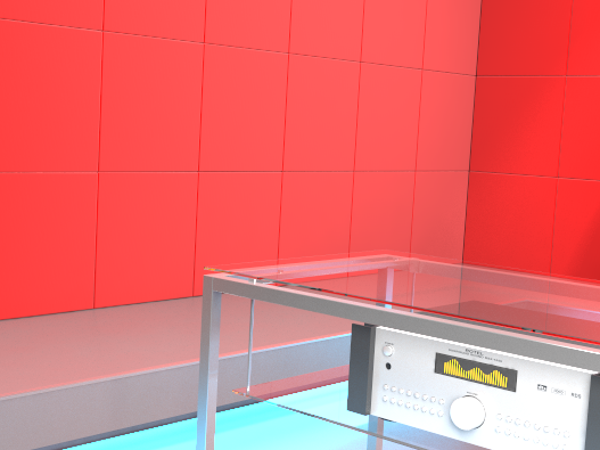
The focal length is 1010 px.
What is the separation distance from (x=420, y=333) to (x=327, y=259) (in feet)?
1.68

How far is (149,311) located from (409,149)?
1891 millimetres

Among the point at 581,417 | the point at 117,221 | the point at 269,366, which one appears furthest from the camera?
the point at 117,221

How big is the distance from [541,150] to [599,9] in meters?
0.73

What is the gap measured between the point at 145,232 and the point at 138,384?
3.63ft

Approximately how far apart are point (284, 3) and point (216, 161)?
75 cm

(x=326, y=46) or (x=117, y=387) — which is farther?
(x=326, y=46)

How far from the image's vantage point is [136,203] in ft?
12.2

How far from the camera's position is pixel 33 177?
3371mm

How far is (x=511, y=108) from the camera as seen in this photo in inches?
209

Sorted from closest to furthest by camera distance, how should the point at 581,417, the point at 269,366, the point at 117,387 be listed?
the point at 581,417 → the point at 117,387 → the point at 269,366

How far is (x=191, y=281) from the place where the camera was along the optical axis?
400 cm

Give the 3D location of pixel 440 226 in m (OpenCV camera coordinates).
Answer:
(0.72, 0.01, 5.33)

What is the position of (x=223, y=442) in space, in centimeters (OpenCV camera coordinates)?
(-23, 65, 300)

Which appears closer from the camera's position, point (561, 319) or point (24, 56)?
point (561, 319)

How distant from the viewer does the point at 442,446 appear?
1.53 m

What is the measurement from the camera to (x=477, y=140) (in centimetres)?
544

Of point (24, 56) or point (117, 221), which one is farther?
point (117, 221)

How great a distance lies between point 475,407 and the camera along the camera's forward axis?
1474 millimetres

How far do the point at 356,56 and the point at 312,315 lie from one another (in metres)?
1.42

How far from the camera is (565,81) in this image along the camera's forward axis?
5.12 metres

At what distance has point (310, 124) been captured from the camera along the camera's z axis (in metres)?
4.45

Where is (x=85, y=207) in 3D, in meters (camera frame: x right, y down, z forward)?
(-0.76, -0.06, 3.56)
